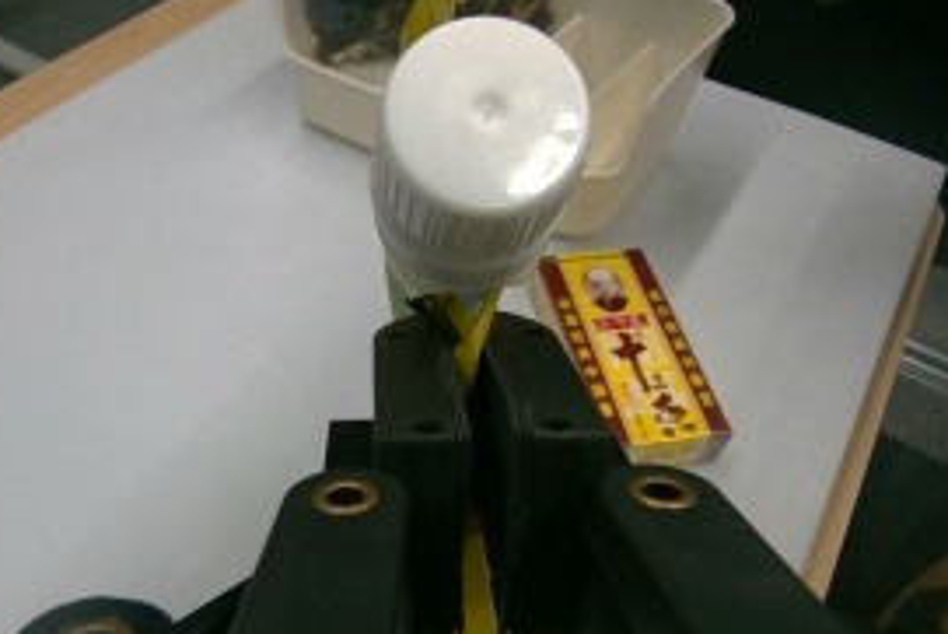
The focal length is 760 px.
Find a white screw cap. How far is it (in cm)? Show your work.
Position in the image: (484, 131)
Endpoints: (380, 141), (573, 175)
Size in the image = √((573 - 380)² + (175 - 141)²) = 196 px
Actual size ≈ 2.3 cm
Distance = focal length × actual size / size in the image = 760 × 2.3 / 196 = 8.9 cm
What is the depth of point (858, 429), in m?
0.37
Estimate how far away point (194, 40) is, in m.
0.55
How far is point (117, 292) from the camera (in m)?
0.39
